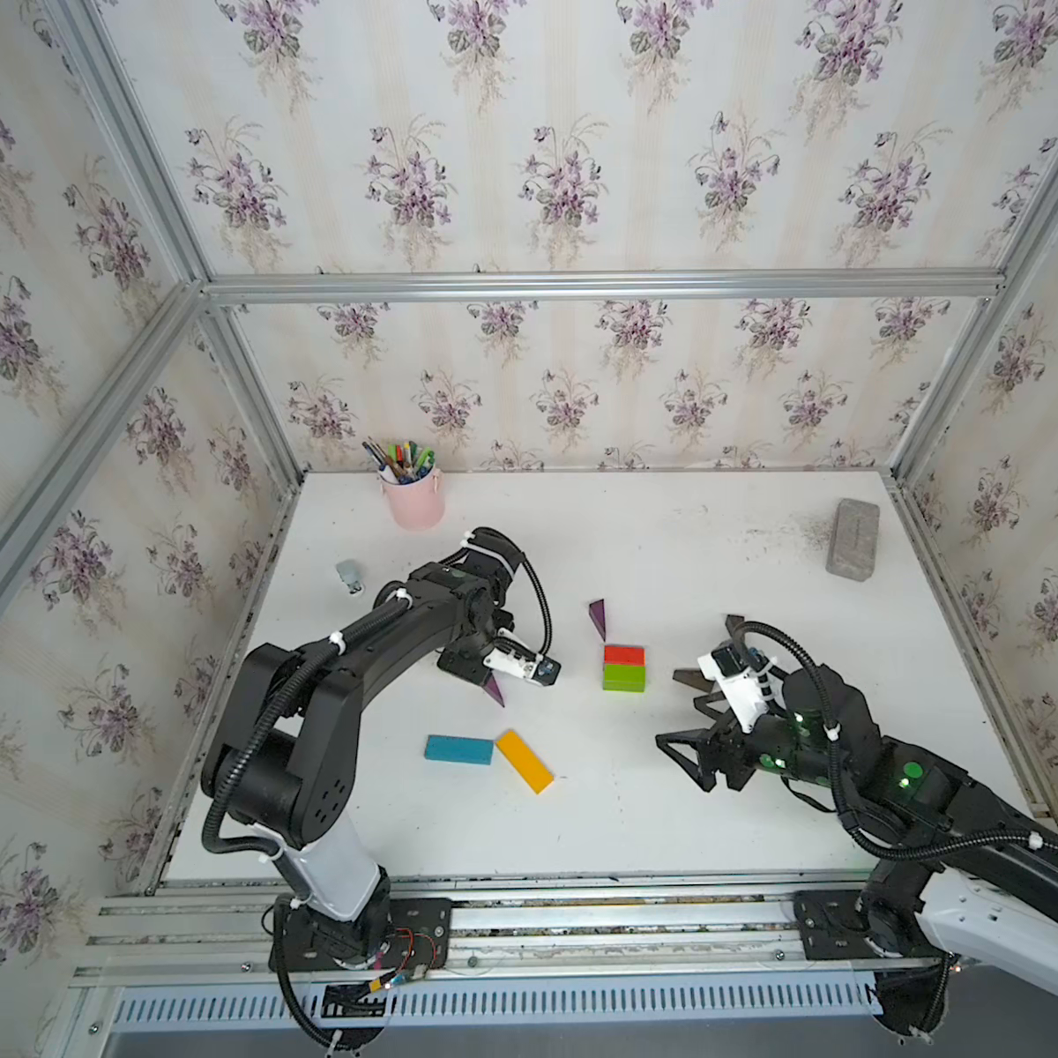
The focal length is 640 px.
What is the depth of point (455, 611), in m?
0.637
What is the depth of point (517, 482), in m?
1.253
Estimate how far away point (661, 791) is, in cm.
85.0
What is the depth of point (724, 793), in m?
0.848
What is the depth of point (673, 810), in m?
0.836
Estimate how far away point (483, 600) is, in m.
0.680
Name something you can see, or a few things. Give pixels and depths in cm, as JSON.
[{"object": "green rectangular block", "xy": [615, 676], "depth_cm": 93.9}, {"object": "grey rectangular stone block", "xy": [852, 544], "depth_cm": 108.5}, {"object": "yellow rectangular block", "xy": [525, 763], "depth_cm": 88.0}, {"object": "teal rectangular block", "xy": [479, 751], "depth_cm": 88.5}, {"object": "small grey white object", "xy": [350, 572], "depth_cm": 103.1}, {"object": "colourful pens bundle", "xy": [409, 462], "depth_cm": 109.1}]
